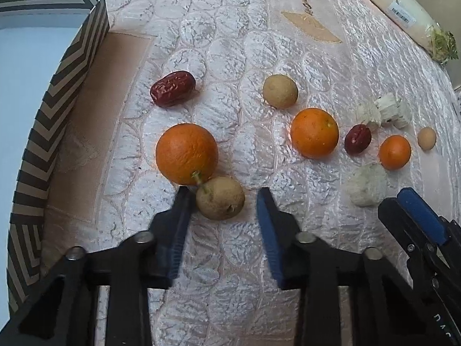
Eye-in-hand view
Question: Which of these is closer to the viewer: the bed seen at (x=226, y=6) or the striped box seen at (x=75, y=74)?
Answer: the striped box

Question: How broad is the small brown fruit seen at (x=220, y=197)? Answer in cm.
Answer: 2.5cm

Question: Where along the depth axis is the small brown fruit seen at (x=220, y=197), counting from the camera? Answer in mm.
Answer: 113mm

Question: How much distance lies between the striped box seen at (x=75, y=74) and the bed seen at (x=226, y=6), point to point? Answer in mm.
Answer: 149mm

